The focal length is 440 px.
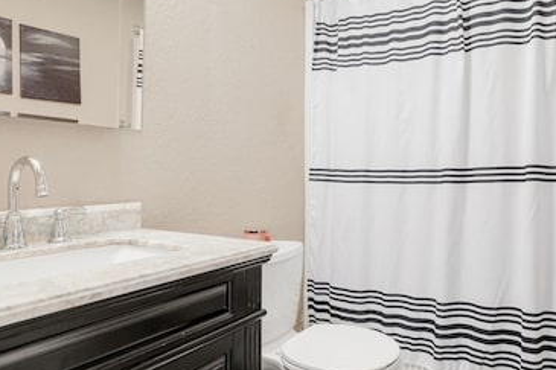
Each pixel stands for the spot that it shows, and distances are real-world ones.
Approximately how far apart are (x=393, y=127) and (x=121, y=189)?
3.98 feet

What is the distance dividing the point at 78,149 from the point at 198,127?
0.47 metres

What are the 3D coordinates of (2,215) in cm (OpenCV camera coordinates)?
(-69, 8, 128)

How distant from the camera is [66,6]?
4.63 feet

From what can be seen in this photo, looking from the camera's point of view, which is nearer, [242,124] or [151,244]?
[151,244]

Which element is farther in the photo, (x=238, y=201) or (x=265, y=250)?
(x=238, y=201)

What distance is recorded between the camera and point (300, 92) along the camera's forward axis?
7.86 ft

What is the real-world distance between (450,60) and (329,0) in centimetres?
77

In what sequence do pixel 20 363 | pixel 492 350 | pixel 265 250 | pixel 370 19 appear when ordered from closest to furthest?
pixel 20 363, pixel 265 250, pixel 492 350, pixel 370 19

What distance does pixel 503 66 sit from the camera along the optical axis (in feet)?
5.71

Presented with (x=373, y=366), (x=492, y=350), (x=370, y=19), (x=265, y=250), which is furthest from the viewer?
(x=370, y=19)

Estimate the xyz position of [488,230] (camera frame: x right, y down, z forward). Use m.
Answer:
(0.90, 0.20, 1.78)

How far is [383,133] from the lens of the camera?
2102mm

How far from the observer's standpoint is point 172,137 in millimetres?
1719

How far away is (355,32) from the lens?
2206 mm

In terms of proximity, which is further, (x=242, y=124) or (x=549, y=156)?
(x=242, y=124)

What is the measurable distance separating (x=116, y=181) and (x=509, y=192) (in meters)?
1.50

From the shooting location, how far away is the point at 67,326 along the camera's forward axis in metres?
0.82

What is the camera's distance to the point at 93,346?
85cm

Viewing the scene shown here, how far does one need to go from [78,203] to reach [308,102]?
1.32m

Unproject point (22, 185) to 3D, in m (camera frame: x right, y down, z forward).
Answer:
(-0.68, 0.00, 1.36)

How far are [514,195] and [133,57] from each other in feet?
5.04

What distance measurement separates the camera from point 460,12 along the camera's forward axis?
185 centimetres
